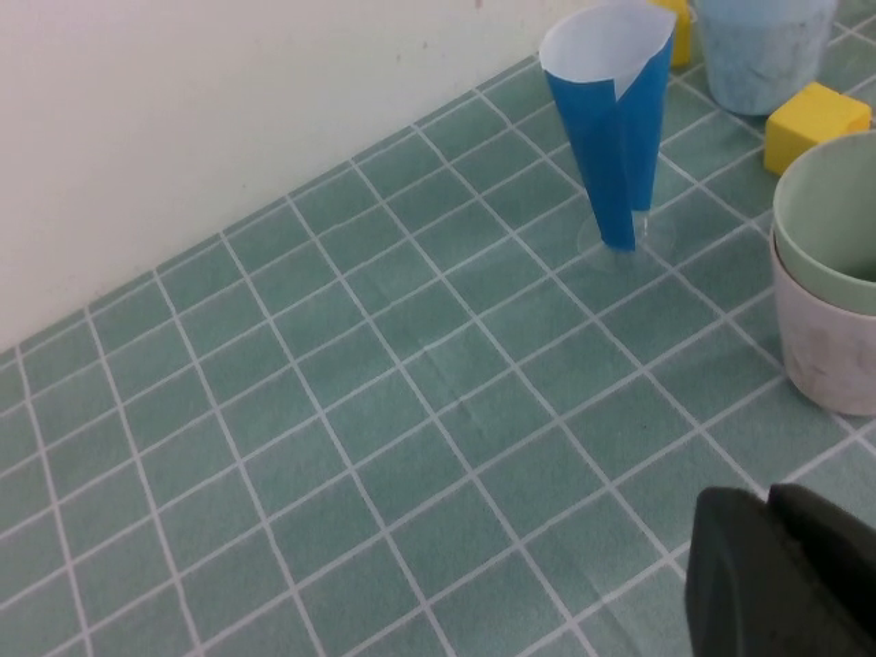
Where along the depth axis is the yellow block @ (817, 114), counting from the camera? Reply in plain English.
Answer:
Somewhere near 426 mm.
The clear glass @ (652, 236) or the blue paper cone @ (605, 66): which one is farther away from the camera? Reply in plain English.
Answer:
I'd go with the clear glass.
